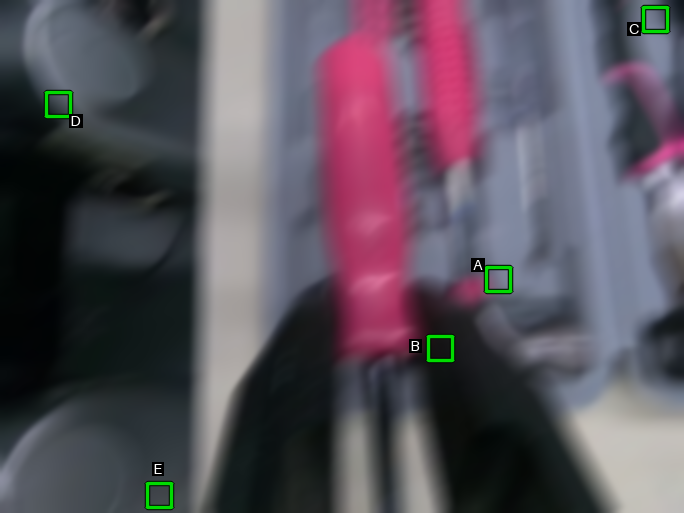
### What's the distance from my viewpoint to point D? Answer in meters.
It's 0.232 m away.

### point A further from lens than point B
Yes.

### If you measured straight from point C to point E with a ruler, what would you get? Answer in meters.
0.351 m or so.

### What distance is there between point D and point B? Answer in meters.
Estimated: 0.258 m.

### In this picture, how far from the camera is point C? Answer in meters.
The camera is 0.181 m from point C.

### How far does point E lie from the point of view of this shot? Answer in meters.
It's about 0.244 m away.

